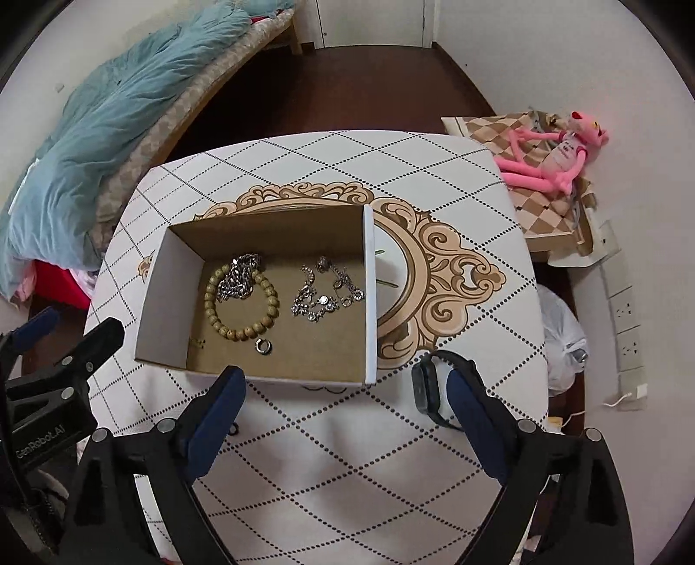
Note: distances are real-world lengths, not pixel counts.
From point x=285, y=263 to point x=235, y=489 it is 0.219 metres.
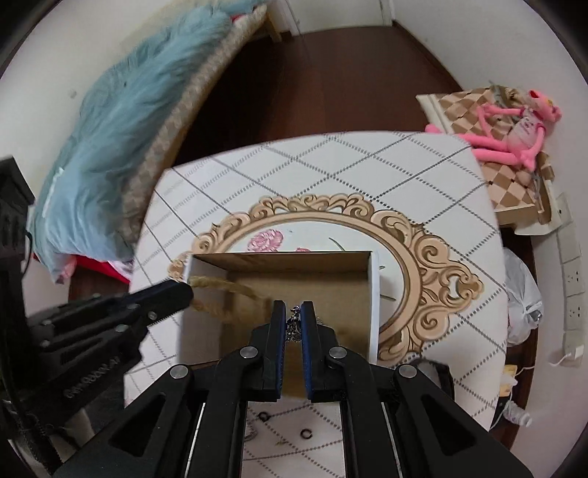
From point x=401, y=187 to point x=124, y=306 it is 0.295 metres.
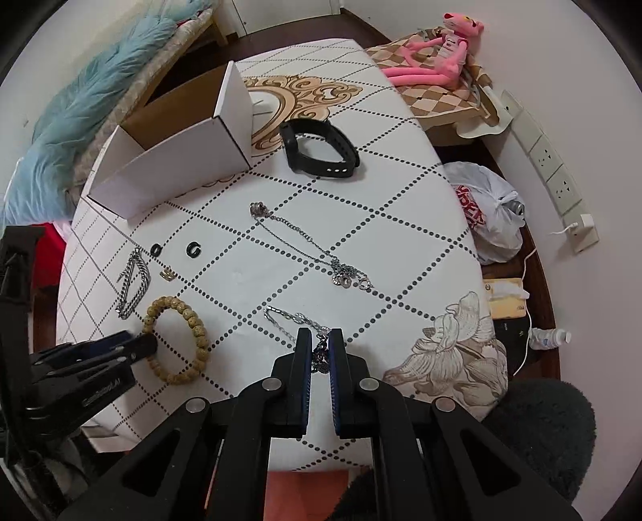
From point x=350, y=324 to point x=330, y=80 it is 0.290 metres.
